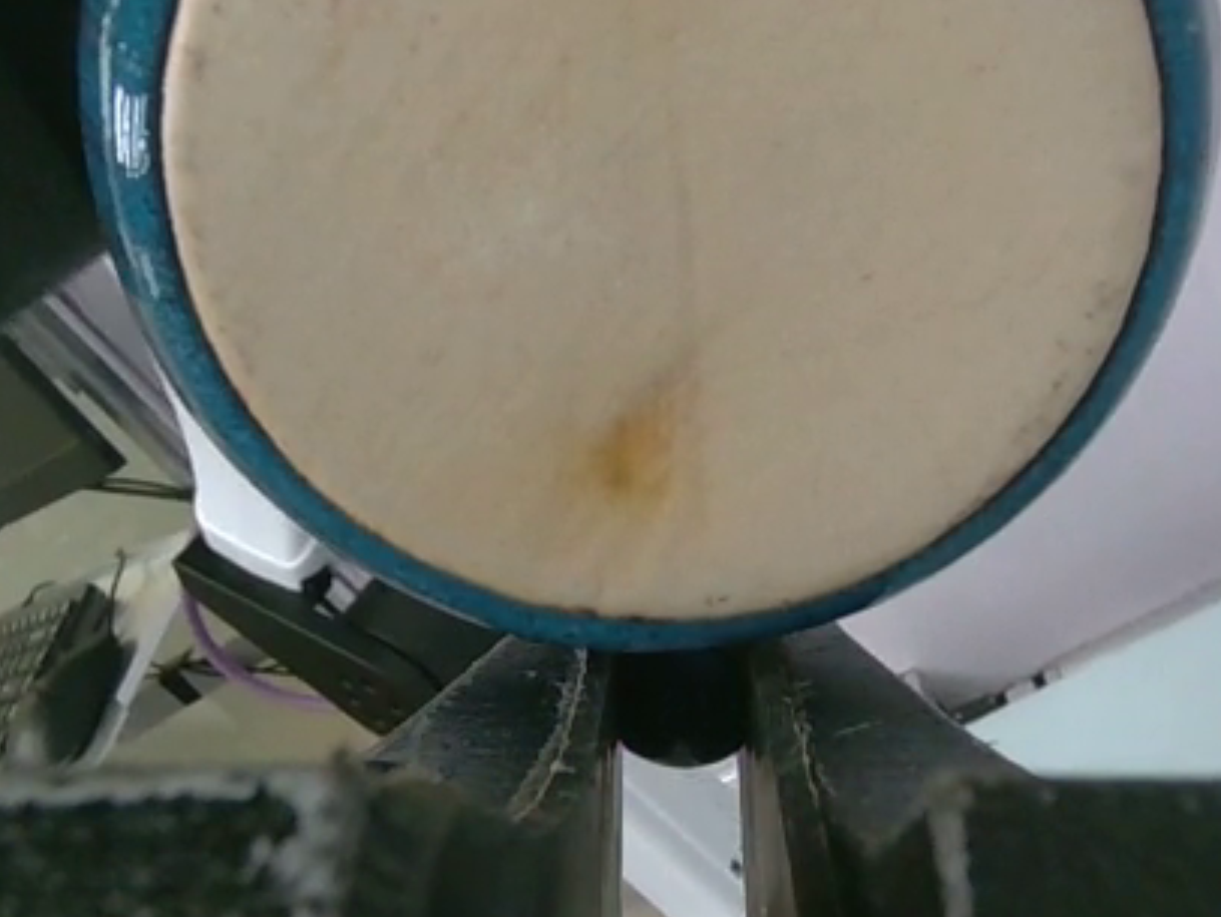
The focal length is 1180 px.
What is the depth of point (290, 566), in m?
0.435
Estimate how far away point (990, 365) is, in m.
0.086
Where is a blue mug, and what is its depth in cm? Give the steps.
Position in the image: (654, 115)
Endpoints: (94, 171), (1207, 171)
Span in the image = 1207 - 94 = 1113 px
Real span ≈ 7.5 cm
Depth = focal length * real span / span in the image = 1180 * 7.5 / 1113 = 8.0 cm
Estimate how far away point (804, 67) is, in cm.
7.6
